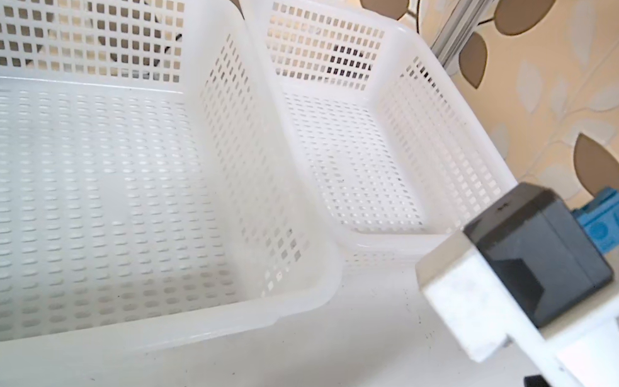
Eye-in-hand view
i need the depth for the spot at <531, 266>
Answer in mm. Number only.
108
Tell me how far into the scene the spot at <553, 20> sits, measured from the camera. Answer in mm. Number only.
657
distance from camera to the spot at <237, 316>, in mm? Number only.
240
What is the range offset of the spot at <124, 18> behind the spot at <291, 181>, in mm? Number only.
103
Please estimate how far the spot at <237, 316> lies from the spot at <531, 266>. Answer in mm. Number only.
173
